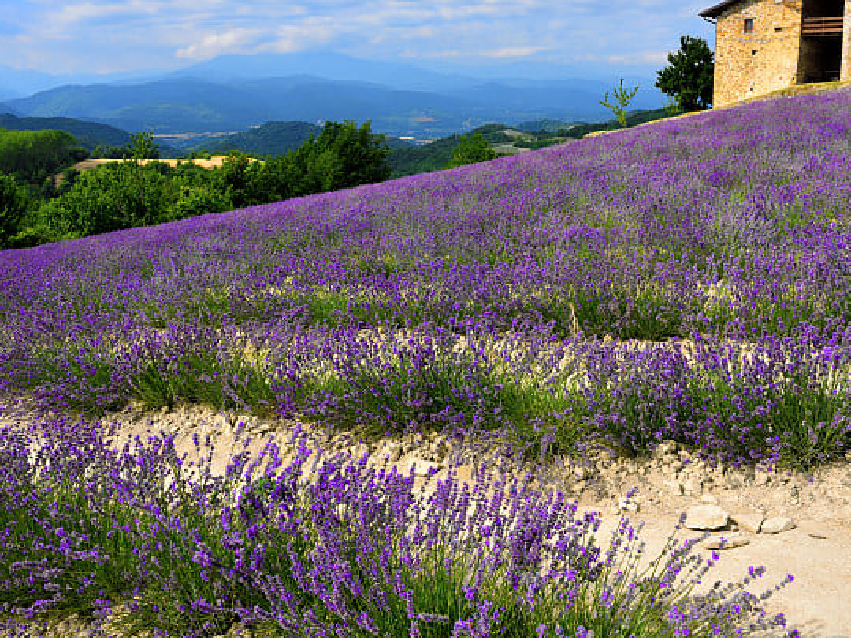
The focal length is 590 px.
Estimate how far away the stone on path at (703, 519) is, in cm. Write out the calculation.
Opposite edges: (684, 517), (729, 520)
Real span ≈ 15.0 cm
Span in pixels = √((729 - 684)² + (520 - 517)²) = 45 px
Distance = focal length · real span / span in pixels = 590 · 15.0 / 45 = 196.7 cm
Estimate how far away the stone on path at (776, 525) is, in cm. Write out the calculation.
Opposite edges: (760, 527), (795, 523)
Real span ≈ 11.3 cm
Span in pixels = √((795 - 760)² + (527 - 523)²) = 35 px
Distance = focal length · real span / span in pixels = 590 · 11.3 / 35 = 190.5 cm
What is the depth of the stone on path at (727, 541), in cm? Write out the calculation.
Opposite edges: (700, 542), (749, 540)
Real span ≈ 15.0 cm
Span in pixels = √((749 - 700)² + (542 - 540)²) = 49 px
Distance = focal length · real span / span in pixels = 590 · 15.0 / 49 = 180.6 cm
